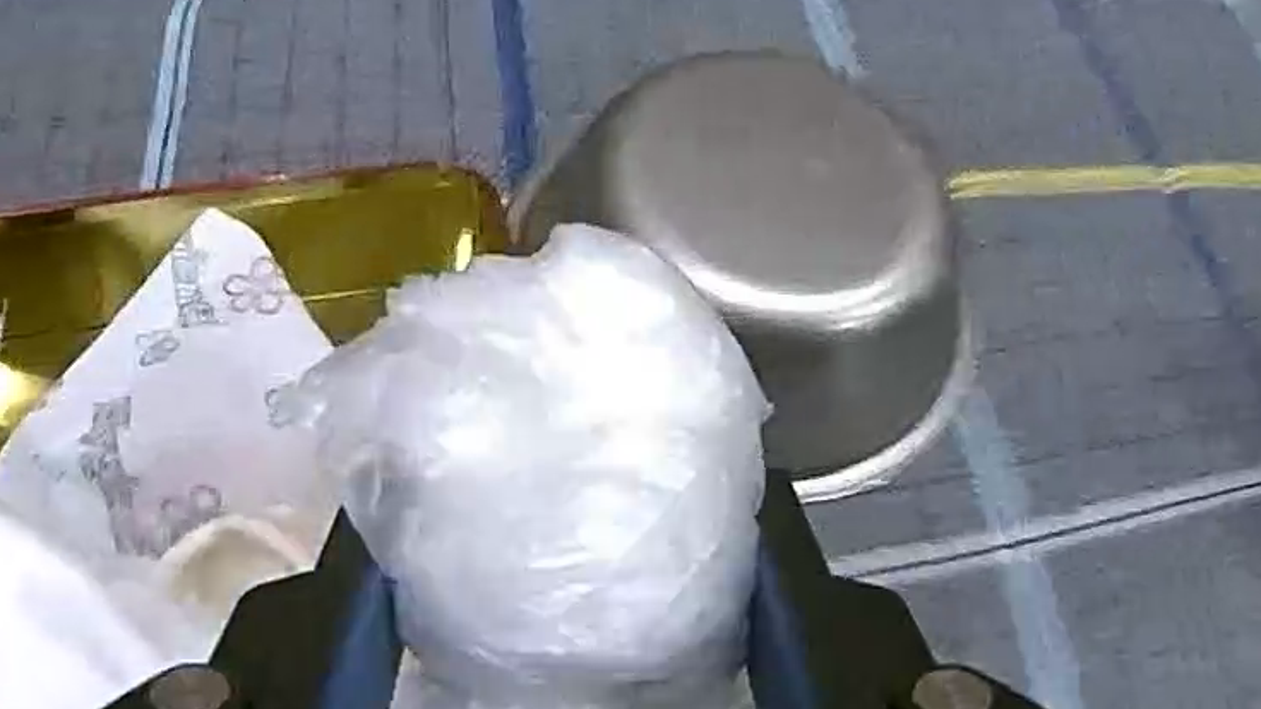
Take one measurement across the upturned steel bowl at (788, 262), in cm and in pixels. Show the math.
Real size ≈ 11.4 cm
Edges: (618, 92), (955, 401)
Size in pixels = √((955 - 618)² + (401 - 92)²) = 457 px
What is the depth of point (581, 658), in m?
0.09
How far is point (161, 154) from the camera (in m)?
0.28
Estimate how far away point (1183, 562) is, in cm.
22.0
